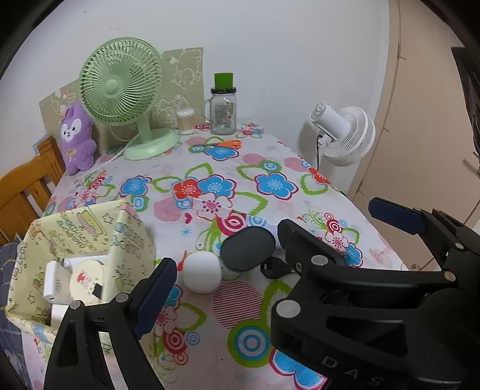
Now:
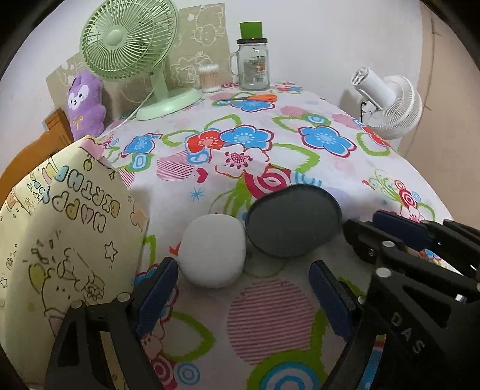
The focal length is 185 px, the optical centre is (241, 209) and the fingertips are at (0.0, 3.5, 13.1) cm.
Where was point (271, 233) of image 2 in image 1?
[233, 256]
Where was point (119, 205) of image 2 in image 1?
[143, 241]
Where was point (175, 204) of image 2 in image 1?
[172, 238]
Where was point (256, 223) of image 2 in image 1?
[225, 251]
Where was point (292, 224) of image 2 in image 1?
[244, 250]
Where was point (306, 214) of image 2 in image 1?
[253, 244]
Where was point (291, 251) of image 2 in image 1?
[246, 267]
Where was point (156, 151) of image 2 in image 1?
[149, 195]
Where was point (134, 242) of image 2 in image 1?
[151, 264]
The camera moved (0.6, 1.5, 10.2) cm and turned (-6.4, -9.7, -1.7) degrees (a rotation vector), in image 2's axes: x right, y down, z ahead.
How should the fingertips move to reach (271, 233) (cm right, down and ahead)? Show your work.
Same point in image 1: (233, 256)
Lens distortion: small
Corrected for the turn = (233, 256) rotated by (6.4, 9.7, 1.7) degrees = (263, 235)
Disparity in x = 263 - 271 = -8 px, too small to triangulate
Depth by eye ≈ 12.4 cm
Right of the camera = (x - centre x) * depth / focal length = (271 - 241) * 12.4 / 185 = 2.0 cm
Down from the camera = (y - centre y) * depth / focal length = (233 - 209) * 12.4 / 185 = 1.6 cm
From the fingertips = (right, down, depth) - fingertips = (2.0, 1.6, 12.4) - (0.0, 3.5, 13.1) = (2.0, -1.9, -0.7) cm
Is that point where the fingertips would close? no
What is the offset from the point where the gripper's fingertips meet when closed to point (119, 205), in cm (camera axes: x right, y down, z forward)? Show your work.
Same point in image 1: (143, 241)
Lens distortion: large, but it has little effect on this depth
Corrected for the turn = (143, 241) rotated by (6.4, 9.7, 1.7) degrees = (180, 216)
Disparity in x = 180 - 119 = 61 px
Pixels from centre = 180 - 241 = -61 px
Depth = (focal length * move right - pixels from centre * move ahead) / disparity = (185 * 0.6 - (-61) * 10.2) / 61 = (111 - (-622.2)) / 61 = 733.2 / 61 = 12.0 cm
Right of the camera ≈ -9.4 cm
Down from the camera ≈ -0.3 cm
From the fingertips = (right, down, depth) - fingertips = (-9.4, -0.3, 12.0) - (0.0, 3.5, 13.1) = (-9.4, -3.8, -1.1) cm
Is that point where the fingertips would close? no
